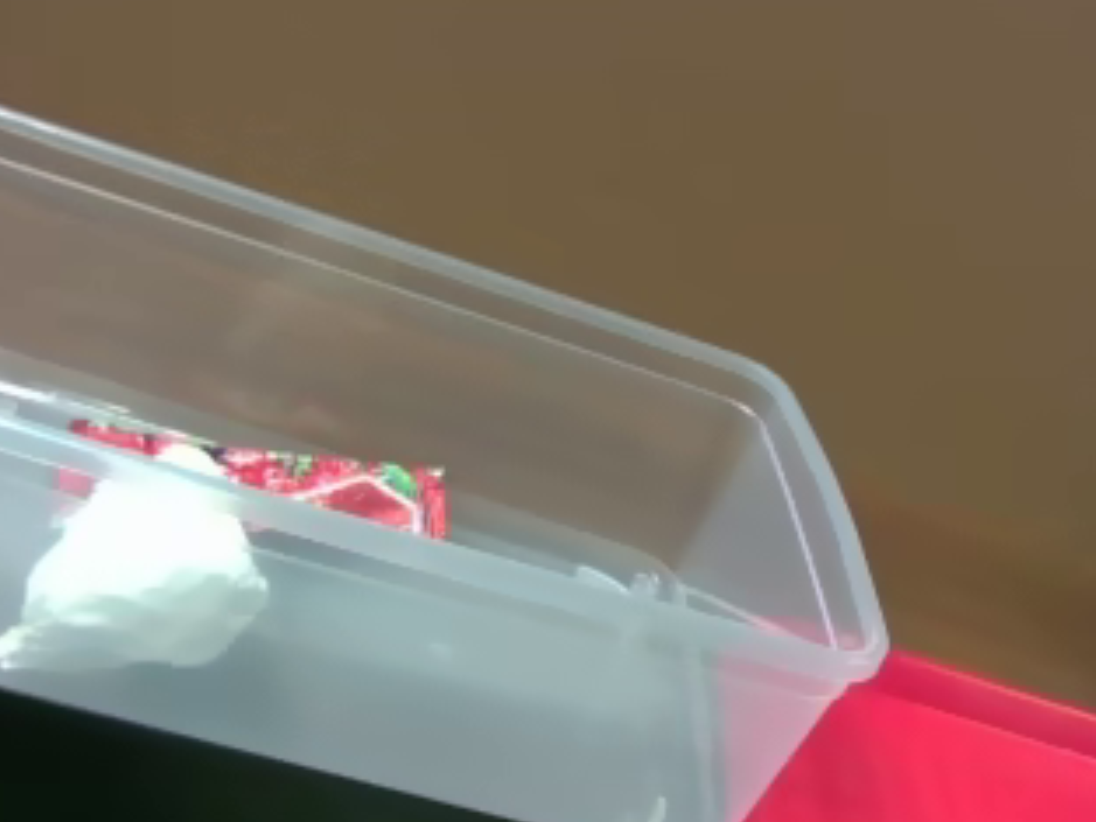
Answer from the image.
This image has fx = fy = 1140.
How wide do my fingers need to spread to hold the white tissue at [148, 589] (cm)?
Roughly 5.3 cm
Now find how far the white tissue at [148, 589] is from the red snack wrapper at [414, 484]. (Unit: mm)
Roughly 176 mm
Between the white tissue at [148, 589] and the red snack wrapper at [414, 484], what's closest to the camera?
The white tissue
